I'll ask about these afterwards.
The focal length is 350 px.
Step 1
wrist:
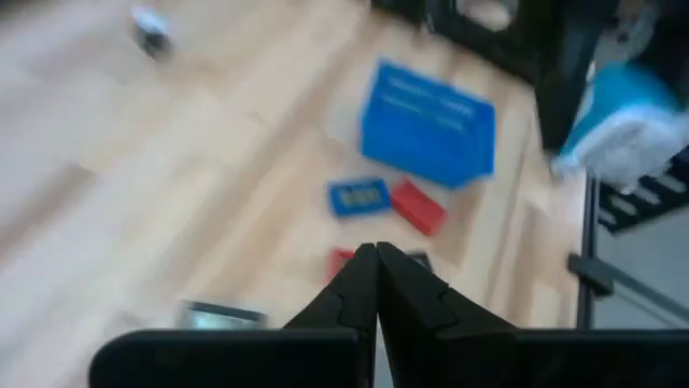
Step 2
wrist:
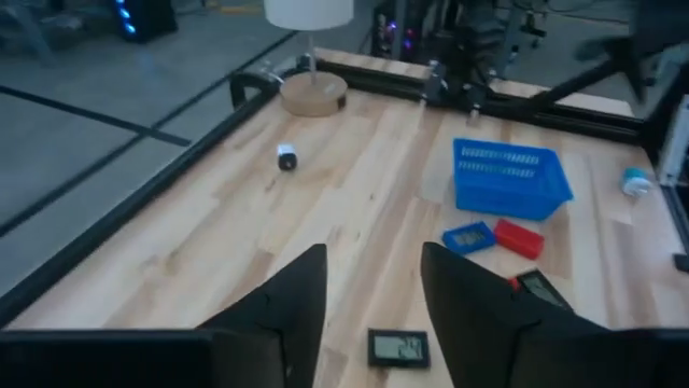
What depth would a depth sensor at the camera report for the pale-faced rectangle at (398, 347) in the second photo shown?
36 cm
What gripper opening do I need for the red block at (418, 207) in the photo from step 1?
4 cm
